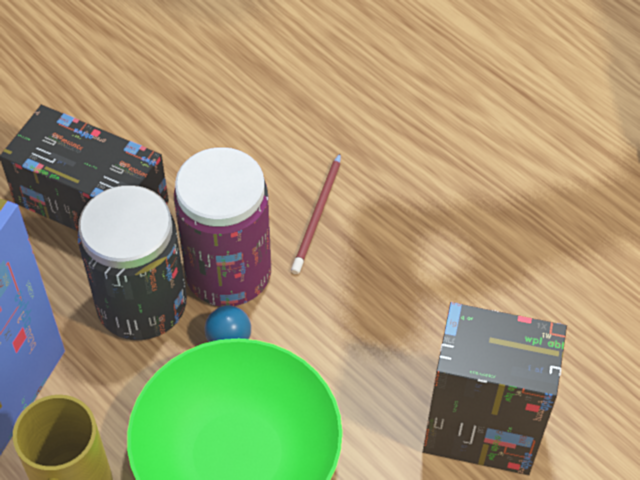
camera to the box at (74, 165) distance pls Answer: 121 cm
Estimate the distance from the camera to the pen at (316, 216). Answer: 126 cm
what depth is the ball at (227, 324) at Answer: 116 cm
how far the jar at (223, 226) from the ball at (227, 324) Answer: 10 cm
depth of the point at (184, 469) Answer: 112 cm
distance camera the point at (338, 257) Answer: 125 cm
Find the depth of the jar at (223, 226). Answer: 110 cm
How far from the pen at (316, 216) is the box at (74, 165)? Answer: 24 cm
